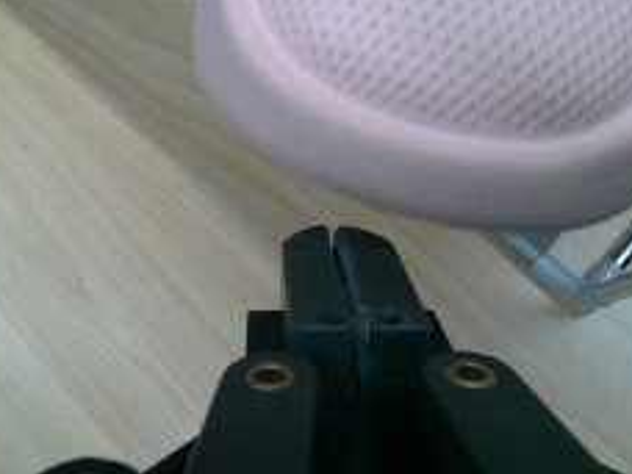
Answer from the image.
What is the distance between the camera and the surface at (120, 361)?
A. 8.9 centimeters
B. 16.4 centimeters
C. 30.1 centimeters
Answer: C
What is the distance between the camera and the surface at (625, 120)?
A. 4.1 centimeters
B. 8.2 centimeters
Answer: B
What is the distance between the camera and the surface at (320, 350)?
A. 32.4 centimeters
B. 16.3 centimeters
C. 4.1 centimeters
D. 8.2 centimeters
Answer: D
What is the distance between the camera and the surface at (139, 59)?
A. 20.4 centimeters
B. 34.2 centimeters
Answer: B
